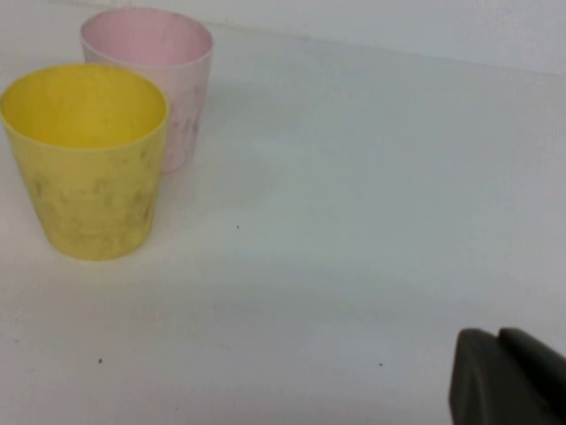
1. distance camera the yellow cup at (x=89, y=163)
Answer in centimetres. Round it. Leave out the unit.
24
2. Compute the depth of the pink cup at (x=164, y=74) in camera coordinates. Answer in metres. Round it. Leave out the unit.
0.30
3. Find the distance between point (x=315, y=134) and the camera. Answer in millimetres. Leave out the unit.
429
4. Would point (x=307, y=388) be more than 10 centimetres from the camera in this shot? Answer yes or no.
Yes
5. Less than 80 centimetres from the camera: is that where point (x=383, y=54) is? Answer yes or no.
Yes
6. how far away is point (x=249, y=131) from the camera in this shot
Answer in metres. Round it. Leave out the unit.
0.42
